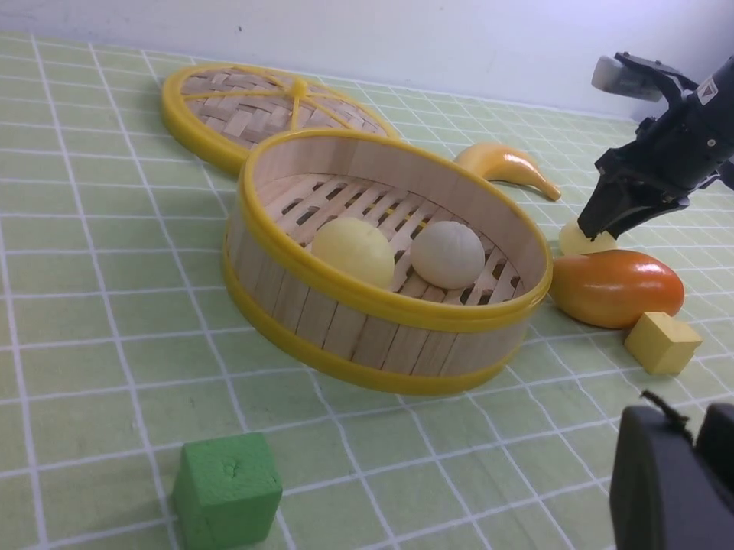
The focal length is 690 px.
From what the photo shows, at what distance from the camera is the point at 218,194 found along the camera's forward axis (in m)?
0.524

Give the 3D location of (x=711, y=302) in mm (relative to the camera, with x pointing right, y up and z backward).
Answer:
(333, -26, -649)

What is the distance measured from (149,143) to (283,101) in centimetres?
12.4

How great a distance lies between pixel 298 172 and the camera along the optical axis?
0.520 meters

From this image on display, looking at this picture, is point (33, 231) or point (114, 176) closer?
point (33, 231)

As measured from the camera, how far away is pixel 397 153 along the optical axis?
0.546 m

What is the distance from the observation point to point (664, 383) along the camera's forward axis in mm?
506

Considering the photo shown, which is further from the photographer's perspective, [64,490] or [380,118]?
[380,118]

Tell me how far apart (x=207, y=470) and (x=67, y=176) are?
27.7 cm

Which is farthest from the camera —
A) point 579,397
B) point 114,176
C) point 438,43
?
point 438,43

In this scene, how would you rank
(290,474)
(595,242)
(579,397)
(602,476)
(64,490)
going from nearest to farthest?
(64,490)
(290,474)
(602,476)
(579,397)
(595,242)

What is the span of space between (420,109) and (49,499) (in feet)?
2.060

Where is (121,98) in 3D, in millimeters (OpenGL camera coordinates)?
(-204, 148, -597)

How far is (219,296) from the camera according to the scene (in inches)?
17.04

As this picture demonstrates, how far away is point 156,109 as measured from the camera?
23.64 inches

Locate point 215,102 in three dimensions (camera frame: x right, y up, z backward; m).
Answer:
(-0.126, 0.144, -0.592)

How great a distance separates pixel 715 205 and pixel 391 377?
68.4cm

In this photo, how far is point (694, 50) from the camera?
3.501ft

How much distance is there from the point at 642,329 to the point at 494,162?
0.818ft

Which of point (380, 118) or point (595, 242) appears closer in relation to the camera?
point (595, 242)

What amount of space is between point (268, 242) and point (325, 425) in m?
0.107

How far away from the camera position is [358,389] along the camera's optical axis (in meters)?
0.405

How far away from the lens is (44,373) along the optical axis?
34.9 cm
